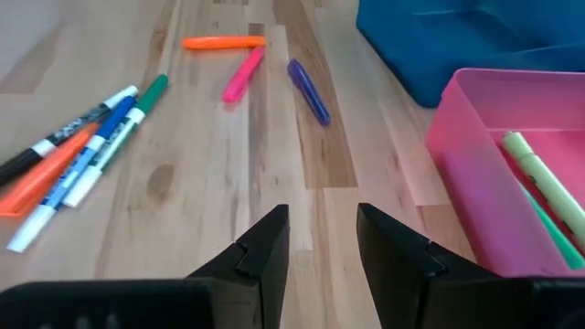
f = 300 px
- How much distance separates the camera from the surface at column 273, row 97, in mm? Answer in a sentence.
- It's roughly 288 mm from the lens.
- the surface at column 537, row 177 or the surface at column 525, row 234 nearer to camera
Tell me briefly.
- The surface at column 525, row 234.
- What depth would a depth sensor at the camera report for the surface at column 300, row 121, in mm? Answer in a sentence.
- I'd estimate 275 mm.
